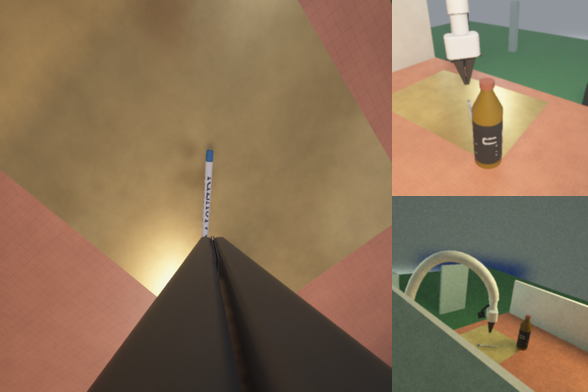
1. Please tell me the depth of the pen seen at (207, 192) as seen from the camera.
Looks like 19.1 cm.
2. Let me know the depth of the spot at pixel (389, 159).
It's 19.7 cm away.
3. Which object has the greater depth, the spot at pixel (53, 135) or the spot at pixel (74, 301)?
My answer is the spot at pixel (74, 301).
